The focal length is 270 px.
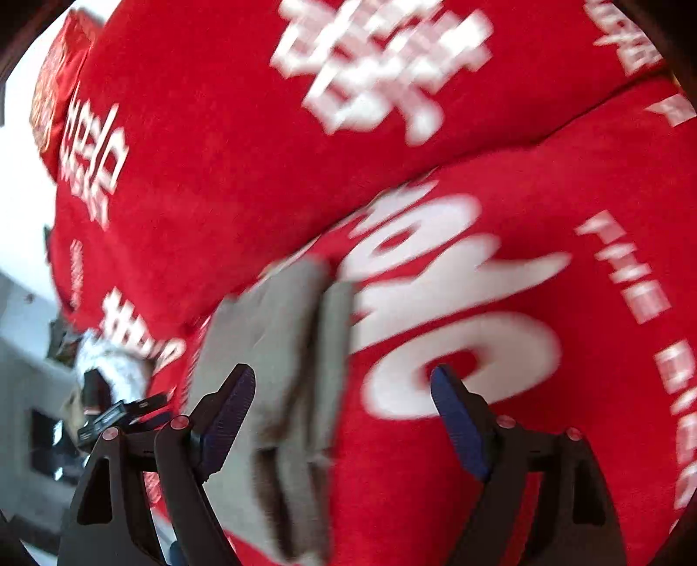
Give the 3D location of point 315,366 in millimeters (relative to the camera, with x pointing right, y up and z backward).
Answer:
(-21, -55, -208)

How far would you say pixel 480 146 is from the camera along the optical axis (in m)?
0.21

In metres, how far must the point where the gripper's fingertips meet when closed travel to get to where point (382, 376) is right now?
0.06

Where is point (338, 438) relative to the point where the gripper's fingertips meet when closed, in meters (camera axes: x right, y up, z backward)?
(-0.004, -0.063, -0.041)

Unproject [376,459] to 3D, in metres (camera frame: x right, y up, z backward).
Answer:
(0.022, -0.104, -0.148)

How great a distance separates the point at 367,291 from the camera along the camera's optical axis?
238 mm

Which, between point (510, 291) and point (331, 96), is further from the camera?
point (331, 96)

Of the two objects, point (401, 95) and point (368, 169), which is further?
point (368, 169)

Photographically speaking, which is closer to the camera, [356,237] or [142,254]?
[356,237]

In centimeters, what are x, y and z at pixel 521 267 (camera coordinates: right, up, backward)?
(12.2, 2.0, -15.2)

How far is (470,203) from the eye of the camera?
20.9cm

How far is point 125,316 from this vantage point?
1.807 feet

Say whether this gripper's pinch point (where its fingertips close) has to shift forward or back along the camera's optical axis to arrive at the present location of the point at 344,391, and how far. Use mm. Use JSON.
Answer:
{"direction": "forward", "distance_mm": 61}

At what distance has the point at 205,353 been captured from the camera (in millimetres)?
307

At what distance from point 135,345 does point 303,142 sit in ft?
2.52

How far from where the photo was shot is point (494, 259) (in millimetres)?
169

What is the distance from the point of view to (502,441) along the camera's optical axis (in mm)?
61

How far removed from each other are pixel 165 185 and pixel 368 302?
11.52 inches

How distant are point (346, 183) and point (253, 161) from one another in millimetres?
99

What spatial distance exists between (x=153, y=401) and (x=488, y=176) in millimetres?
454

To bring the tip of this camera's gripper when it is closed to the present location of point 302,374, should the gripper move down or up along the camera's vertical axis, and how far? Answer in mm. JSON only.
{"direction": "down", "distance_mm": 24}

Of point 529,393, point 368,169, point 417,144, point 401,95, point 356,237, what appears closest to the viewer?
point 529,393

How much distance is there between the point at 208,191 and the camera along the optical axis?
265 mm

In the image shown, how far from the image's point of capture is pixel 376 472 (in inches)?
5.61

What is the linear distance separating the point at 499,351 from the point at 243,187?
278 mm

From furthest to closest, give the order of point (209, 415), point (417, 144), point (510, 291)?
point (417, 144)
point (510, 291)
point (209, 415)

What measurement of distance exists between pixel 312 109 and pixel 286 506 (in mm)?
321
